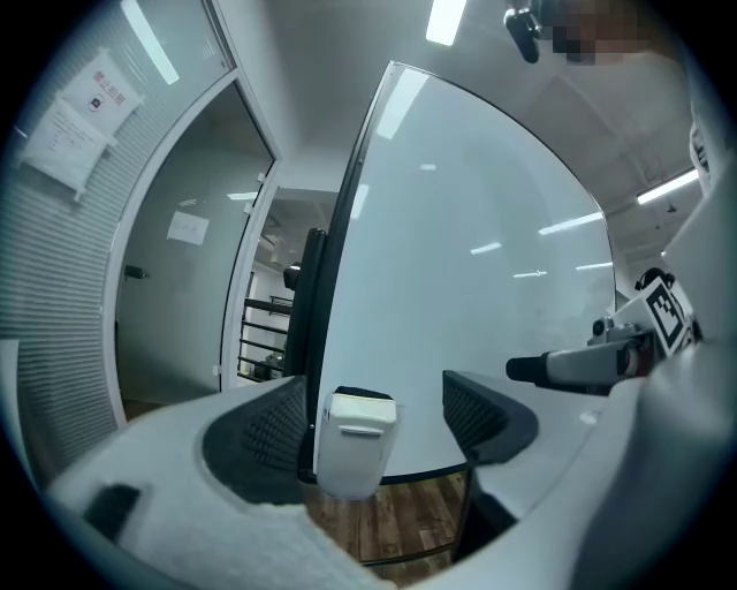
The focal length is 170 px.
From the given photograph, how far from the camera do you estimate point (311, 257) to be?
17.0cm

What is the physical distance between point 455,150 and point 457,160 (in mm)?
26

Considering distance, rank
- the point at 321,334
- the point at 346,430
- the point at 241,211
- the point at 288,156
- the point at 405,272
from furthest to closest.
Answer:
the point at 288,156 → the point at 241,211 → the point at 405,272 → the point at 321,334 → the point at 346,430

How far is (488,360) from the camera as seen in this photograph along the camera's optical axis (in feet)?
0.705

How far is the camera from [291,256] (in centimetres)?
283.1

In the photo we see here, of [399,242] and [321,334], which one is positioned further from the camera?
[399,242]

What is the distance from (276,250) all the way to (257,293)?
37.12 inches

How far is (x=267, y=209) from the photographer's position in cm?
137.7

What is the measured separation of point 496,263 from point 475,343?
4.91 inches

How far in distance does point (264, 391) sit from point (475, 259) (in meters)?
0.262

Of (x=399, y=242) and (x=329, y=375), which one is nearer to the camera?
(x=329, y=375)

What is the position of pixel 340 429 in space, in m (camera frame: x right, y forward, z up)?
(-0.025, 0.116, -0.108)

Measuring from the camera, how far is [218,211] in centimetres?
92.4

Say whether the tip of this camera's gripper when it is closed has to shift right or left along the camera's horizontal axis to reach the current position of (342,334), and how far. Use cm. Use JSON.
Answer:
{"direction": "left", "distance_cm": 3.9}

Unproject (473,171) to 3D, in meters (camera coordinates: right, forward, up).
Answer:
(0.172, 0.232, 0.208)

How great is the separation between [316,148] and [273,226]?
1804 mm

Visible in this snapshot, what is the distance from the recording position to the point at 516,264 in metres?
0.234

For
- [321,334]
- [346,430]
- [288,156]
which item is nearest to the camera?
[346,430]

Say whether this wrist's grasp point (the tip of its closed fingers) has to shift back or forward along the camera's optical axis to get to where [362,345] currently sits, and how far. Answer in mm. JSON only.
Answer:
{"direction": "forward", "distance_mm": 75}

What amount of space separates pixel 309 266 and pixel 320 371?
0.112 metres

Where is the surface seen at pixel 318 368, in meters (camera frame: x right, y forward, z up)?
(-0.057, 0.172, -0.079)

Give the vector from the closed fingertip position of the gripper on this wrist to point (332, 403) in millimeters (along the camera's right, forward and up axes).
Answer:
(-41, 18, -38)

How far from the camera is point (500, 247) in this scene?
229mm

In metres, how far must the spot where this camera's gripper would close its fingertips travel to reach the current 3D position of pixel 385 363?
0.083

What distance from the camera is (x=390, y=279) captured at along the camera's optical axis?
0.196m

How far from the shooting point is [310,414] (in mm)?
167
